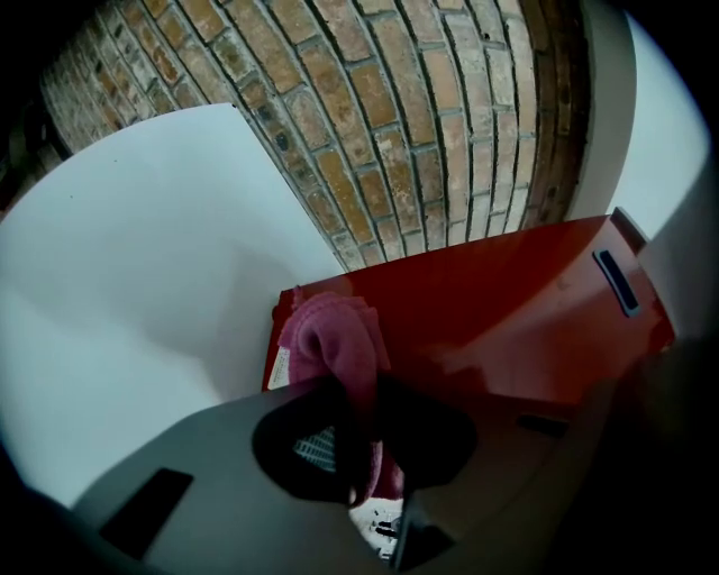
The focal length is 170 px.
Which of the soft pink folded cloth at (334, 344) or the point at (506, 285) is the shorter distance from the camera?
Closer: the soft pink folded cloth at (334, 344)
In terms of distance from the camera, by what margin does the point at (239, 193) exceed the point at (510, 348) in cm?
Around 8.9 centimetres, I think.
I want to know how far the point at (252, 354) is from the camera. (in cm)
I'd say 16.3 centimetres.
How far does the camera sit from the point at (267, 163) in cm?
Approximately 24.2 centimetres.
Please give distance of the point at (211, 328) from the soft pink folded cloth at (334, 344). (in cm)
About 12.9 centimetres apart.
